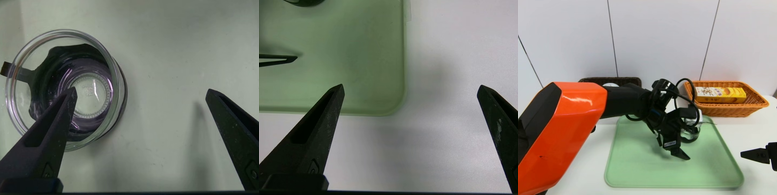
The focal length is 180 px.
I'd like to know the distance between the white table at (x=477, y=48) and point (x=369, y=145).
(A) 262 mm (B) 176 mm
B

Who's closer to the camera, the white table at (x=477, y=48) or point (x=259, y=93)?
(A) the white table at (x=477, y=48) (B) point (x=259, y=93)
A

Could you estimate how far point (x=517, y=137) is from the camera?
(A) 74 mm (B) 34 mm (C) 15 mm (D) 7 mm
A

